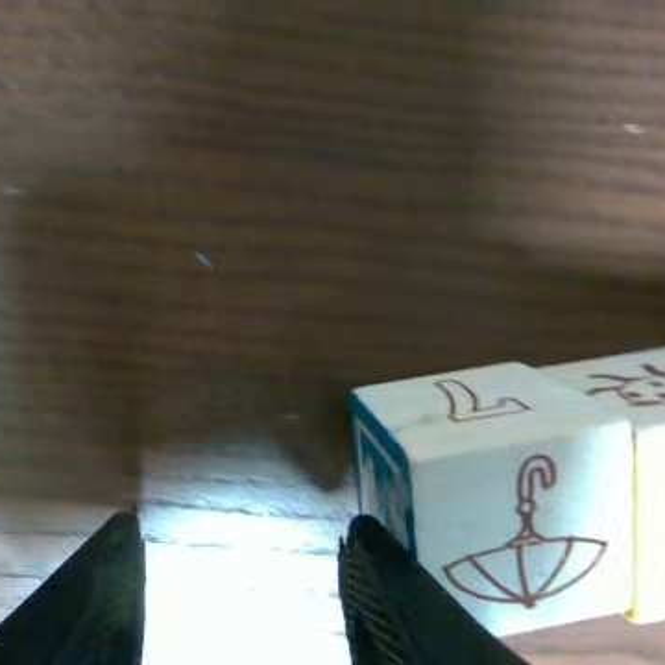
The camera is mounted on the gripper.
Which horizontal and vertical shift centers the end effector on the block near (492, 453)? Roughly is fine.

3 cm to the right and 3 cm up, then it's aligned.

